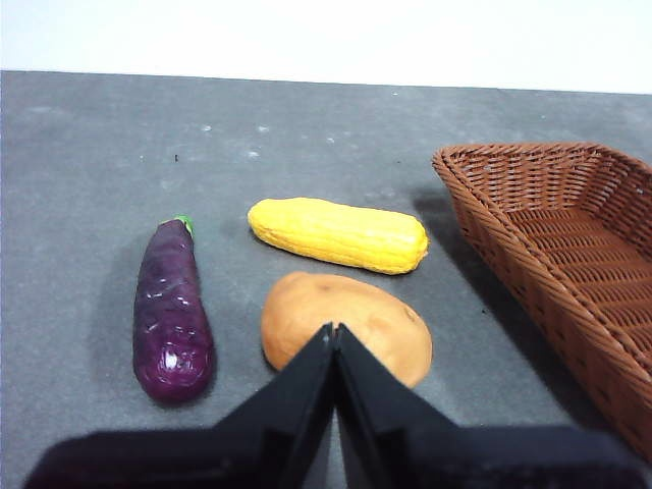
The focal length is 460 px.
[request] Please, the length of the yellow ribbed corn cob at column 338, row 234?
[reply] 13.7cm.
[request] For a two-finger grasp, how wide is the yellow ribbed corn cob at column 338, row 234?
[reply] 4.4cm.
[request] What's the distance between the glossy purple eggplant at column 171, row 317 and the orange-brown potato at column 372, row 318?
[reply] 10.5cm.
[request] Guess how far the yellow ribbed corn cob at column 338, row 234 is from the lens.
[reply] 32.9cm.
